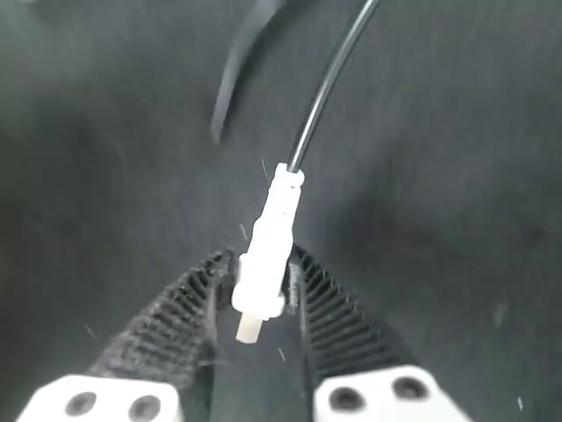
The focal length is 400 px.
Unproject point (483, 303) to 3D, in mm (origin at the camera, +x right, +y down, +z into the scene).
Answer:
(89, 42, 172)

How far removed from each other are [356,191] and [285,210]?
58 mm

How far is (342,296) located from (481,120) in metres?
0.107

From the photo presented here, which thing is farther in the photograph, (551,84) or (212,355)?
(551,84)

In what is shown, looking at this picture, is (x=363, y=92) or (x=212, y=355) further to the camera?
(x=363, y=92)

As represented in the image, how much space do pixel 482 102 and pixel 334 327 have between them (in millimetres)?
121

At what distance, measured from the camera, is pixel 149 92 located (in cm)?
16.4

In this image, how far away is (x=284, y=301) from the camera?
0.120 metres

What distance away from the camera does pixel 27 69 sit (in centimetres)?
16.4

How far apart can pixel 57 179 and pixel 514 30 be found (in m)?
0.196

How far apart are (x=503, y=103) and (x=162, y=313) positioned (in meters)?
0.153

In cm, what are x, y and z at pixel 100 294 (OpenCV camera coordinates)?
(-7.6, 3.9, 17.3)

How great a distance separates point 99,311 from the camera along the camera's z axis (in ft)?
0.571

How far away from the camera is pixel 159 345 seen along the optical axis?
0.087 meters

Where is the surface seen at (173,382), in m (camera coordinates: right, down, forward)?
(-0.020, 0.035, 0.078)

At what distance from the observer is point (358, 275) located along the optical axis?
6.74 inches

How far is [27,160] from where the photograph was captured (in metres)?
0.167

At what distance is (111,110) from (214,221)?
6.2cm

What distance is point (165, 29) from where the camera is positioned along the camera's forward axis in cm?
16.1

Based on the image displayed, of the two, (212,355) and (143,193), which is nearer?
(212,355)

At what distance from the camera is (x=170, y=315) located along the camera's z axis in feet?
0.313
